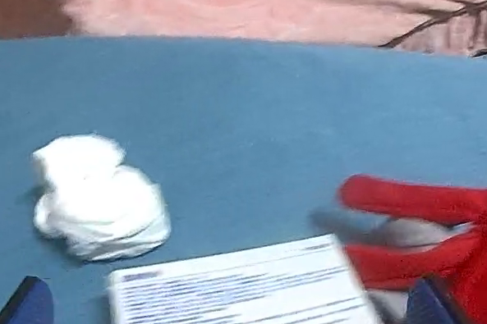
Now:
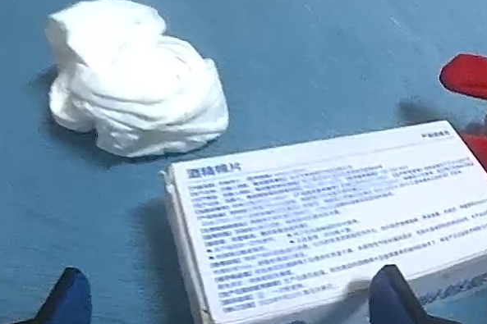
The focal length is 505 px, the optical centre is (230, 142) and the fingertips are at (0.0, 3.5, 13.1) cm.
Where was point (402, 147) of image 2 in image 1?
[287, 258]
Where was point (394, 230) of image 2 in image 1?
[266, 322]
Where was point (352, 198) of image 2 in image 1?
[239, 298]
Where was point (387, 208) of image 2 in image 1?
[263, 306]
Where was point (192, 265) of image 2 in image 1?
out of view
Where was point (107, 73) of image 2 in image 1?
[71, 201]
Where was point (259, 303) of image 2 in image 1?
out of view
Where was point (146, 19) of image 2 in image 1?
[108, 152]
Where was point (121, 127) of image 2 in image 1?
[82, 241]
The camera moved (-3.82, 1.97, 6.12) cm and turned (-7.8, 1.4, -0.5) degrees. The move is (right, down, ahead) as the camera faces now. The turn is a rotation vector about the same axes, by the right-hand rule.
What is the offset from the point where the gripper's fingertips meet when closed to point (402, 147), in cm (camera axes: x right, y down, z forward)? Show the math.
In image 1: (287, 258)
Lens distortion: small
Corrected for the turn = (287, 258) rotated by (7.8, -1.4, 0.5) degrees = (273, 188)
Disparity in x = 273 − 402 = -129 px
Pixels from centre = 273 − 230 = 43 px
Depth = (focal length × move right − pixels from centre × move ahead) / disparity = (505 × (-3.82) − 43 × 6.12) / (-129) = (-1929.1 − 263.16) / (-129) = -2192.26 / (-129) = 17.0 cm
Right of the camera ≈ 6.1 cm
Down from the camera ≈ 0.2 cm
From the fingertips = (right, down, depth) − fingertips = (6.1, 0.2, 17.0) − (0.0, 3.5, 13.1) = (6.1, -3.3, 3.9) cm
Between the fingers? no
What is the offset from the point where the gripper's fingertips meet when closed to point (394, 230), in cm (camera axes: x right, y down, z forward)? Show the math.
In image 1: (266, 322)
Lens distortion: small
Corrected for the turn = (266, 322) rotated by (7.8, -1.4, 0.5) degrees = (251, 248)
Disparity in x = 251 − 394 = -143 px
Pixels from centre = 251 − 230 = 21 px
Depth = (focal length × move right − pixels from centre × move ahead) / disparity = (505 × (-3.82) − 21 × 6.12) / (-143) = (-1929.1 − 128.52) / (-143) = -2057.62 / (-143) = 14.4 cm
Right of the camera ≈ 4.9 cm
Down from the camera ≈ 2.7 cm
From the fingertips = (right, down, depth) − fingertips = (4.9, 2.7, 14.4) − (0.0, 3.5, 13.1) = (4.9, -0.8, 1.3) cm
Between the fingers? maybe
